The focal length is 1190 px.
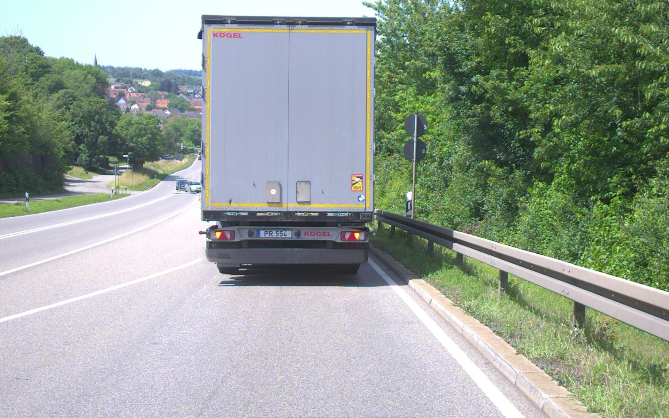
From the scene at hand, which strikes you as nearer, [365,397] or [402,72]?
[365,397]

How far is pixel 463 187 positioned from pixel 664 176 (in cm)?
1382

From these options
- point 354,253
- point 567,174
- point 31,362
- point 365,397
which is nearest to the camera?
point 365,397

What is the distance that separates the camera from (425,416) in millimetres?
7926

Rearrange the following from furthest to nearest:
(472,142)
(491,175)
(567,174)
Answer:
1. (472,142)
2. (491,175)
3. (567,174)

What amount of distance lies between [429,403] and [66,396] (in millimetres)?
2587

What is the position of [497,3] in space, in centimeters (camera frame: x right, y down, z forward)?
(346, -420, 2503)

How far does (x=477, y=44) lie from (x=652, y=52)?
44.2 feet

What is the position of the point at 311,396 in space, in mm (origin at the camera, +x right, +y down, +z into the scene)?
(-150, 1362, 8533)

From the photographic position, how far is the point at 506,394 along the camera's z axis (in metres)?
8.72

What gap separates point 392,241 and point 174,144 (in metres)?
12.4

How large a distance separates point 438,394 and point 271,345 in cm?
283

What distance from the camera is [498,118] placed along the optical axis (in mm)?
32911

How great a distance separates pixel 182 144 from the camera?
17.3 metres

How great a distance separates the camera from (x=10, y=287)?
17.1 meters

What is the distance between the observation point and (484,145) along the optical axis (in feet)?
101

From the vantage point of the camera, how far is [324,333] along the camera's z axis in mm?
12249

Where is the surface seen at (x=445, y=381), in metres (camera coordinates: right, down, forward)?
(0.89, 1.37, 9.36)

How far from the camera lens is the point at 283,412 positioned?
8.01m

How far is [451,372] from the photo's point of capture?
32.2ft

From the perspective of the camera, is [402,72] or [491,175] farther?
[402,72]

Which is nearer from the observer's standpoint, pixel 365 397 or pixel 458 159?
pixel 365 397

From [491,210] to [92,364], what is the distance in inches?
862
